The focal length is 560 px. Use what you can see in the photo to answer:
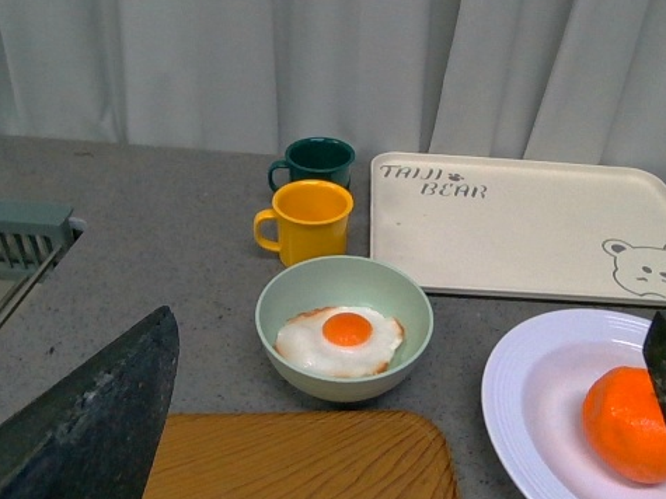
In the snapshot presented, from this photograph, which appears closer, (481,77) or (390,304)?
(390,304)

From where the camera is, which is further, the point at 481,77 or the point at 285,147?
the point at 285,147

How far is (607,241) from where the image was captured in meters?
0.605

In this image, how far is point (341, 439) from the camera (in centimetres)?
38.6

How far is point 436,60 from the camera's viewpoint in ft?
2.197

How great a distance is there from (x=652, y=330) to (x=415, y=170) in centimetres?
64.2

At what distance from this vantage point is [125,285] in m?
0.532

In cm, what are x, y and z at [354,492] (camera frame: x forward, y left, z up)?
(35.4, -1.3, -15.1)

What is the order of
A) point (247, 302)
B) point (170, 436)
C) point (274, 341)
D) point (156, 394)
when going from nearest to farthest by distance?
point (156, 394)
point (170, 436)
point (274, 341)
point (247, 302)

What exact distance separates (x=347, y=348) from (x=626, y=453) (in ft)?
0.667

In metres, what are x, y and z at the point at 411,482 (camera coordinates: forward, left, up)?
(0.361, -0.050, -0.149)

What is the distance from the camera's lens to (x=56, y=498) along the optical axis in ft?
0.225

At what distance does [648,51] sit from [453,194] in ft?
0.921

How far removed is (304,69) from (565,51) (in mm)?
308

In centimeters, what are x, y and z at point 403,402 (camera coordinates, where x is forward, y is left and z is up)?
(42.9, -5.4, -11.6)

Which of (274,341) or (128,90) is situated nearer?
(274,341)

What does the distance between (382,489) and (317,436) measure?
0.187 ft

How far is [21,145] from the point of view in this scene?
0.772m

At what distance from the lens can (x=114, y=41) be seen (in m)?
0.692

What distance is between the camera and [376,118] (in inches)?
27.88

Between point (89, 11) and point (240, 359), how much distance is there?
0.486 m

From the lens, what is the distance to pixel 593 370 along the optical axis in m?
0.445

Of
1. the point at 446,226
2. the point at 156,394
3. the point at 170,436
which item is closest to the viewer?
the point at 156,394
